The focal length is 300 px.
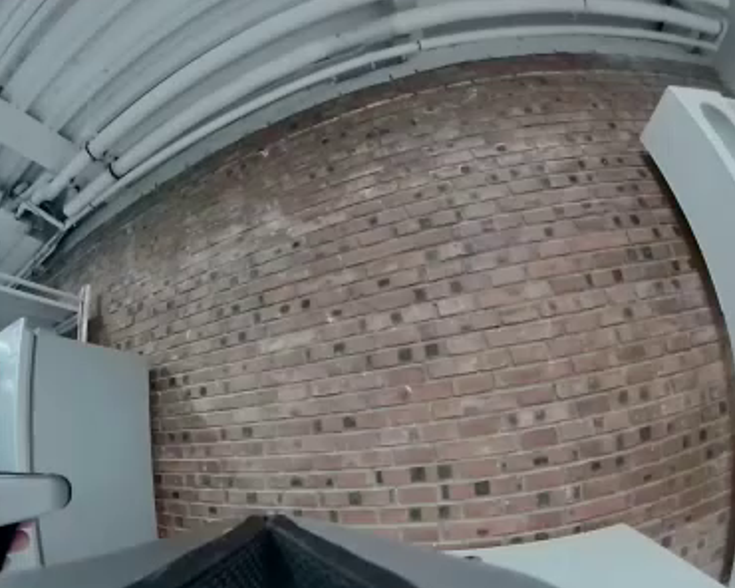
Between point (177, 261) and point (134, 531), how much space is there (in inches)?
46.77

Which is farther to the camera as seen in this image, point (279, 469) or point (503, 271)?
point (503, 271)

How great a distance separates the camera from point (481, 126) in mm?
1190

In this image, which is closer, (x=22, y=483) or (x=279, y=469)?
(x=22, y=483)

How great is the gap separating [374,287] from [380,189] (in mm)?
382

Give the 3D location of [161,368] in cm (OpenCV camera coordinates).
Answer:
(-85.8, 28.8, 104.0)

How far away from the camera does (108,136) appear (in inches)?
42.16

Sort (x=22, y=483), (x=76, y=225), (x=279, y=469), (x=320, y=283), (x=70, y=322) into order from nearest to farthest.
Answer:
(x=22, y=483) → (x=279, y=469) → (x=320, y=283) → (x=70, y=322) → (x=76, y=225)

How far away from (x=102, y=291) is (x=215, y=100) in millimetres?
1185

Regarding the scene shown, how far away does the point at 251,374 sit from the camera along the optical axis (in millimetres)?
972

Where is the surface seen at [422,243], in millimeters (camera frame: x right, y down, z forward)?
(179, -166, 1048)

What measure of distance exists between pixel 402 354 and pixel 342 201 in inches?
23.83

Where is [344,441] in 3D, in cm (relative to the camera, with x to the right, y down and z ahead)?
(-5.1, 44.5, 84.9)

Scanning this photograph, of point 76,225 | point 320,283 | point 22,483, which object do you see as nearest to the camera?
point 22,483

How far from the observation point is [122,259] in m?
1.33

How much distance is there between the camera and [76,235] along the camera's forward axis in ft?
5.13

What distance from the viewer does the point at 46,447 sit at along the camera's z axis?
45.1 cm

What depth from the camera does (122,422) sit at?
0.76 m

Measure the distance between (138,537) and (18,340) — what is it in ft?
2.73

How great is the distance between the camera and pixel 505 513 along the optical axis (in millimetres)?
723

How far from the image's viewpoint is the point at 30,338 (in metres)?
0.51

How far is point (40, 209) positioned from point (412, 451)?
2408 millimetres

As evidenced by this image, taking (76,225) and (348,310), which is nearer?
(348,310)
